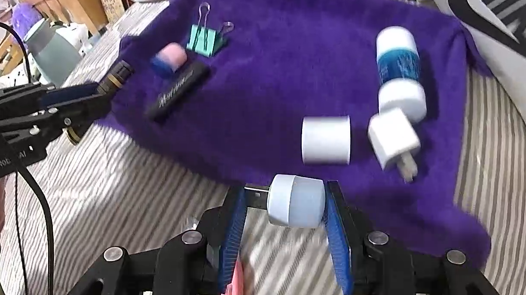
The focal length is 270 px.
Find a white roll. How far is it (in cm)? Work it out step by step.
Pixel: (326, 137)
Opposite edges: (301, 140), (350, 140)
Size in pixels = 350 − 301 = 49 px
True size ≈ 3.1 cm
Depth = focal length × true size / size in pixels = 270 × 3.1 / 49 = 17.1 cm
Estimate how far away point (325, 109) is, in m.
0.207
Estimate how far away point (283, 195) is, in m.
0.104
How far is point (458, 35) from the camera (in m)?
0.188
